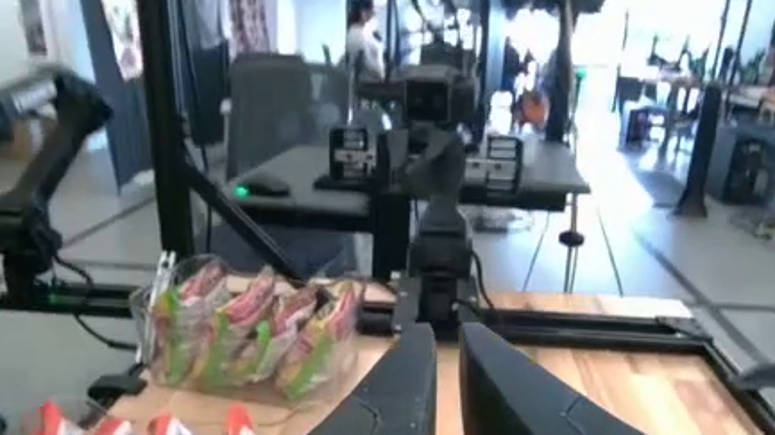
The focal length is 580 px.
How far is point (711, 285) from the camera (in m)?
3.14
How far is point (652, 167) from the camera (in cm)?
527.9
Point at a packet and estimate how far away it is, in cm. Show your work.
Pixel: (312, 364)
Endpoints: (289, 398), (358, 289)
Size in the image = sqrt((358 - 289)**2 + (398 - 289)**2) = 129 px
Real size ~ 15.4 cm
Depth = focal length * real size / size in the image = 580 * 15.4 / 129 = 69.2 cm
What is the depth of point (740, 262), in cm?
346.5
